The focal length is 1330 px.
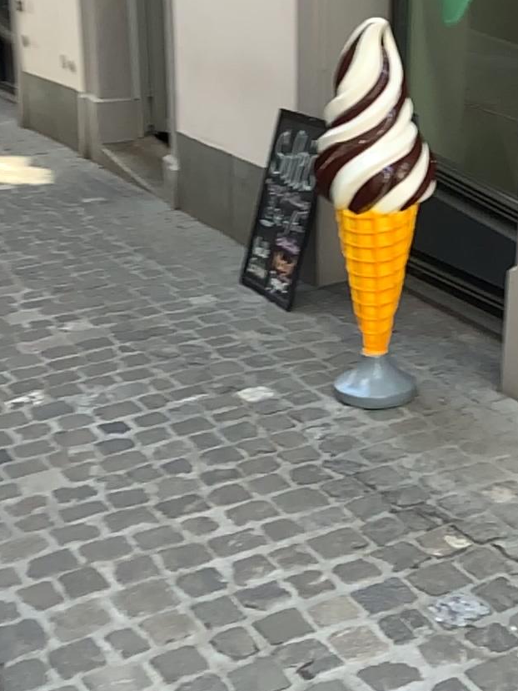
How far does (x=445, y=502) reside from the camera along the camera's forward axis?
2.83 meters

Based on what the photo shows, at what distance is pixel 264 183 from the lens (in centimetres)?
430

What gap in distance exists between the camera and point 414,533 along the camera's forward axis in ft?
8.89

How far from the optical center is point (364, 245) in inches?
127

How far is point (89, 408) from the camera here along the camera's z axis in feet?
11.3

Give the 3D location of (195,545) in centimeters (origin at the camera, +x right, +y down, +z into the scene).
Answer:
(-13, 40, 272)

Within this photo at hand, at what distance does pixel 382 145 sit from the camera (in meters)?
3.11

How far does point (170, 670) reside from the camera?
2.32 meters

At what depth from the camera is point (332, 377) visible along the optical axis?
3.54m

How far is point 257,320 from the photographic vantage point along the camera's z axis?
4.04 m
